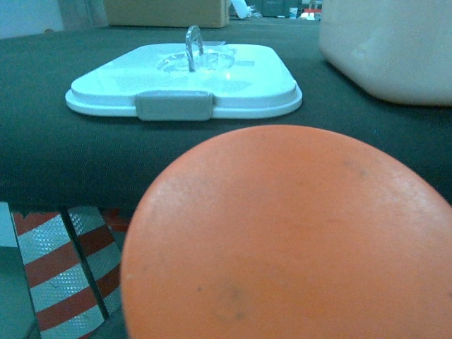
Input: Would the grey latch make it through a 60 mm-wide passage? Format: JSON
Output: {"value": true}
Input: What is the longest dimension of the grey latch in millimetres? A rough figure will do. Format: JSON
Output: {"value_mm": 67}
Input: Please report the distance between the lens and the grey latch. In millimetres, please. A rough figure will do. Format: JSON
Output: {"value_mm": 247}
